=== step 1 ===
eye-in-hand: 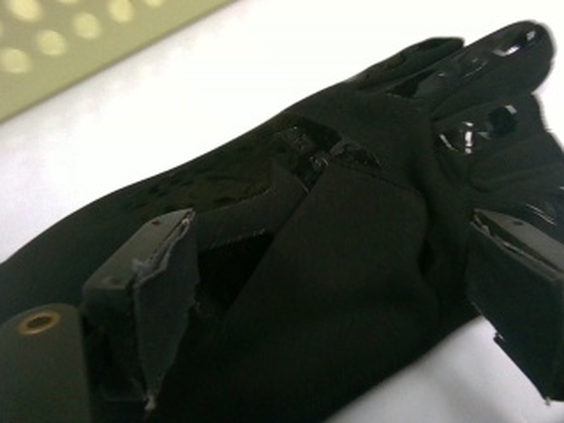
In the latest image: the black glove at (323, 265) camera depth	105 millimetres
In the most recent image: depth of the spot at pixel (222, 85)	164 millimetres
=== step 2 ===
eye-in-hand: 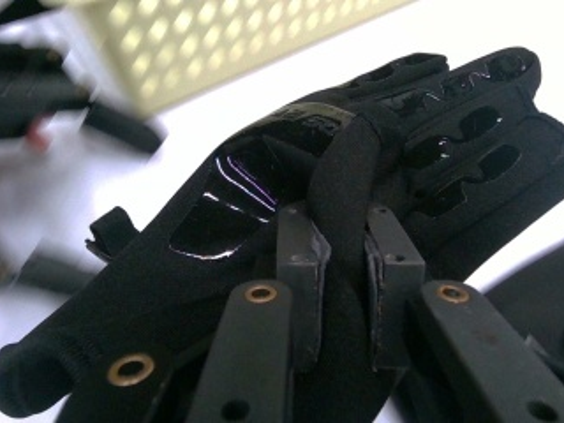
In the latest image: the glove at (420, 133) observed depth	139 millimetres
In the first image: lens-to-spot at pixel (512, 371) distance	108 millimetres
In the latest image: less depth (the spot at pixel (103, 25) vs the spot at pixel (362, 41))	The spot at pixel (103, 25)
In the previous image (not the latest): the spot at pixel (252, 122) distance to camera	154 millimetres
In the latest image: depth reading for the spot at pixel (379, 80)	164 millimetres
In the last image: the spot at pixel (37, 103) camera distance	182 millimetres
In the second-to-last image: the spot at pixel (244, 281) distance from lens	106 millimetres
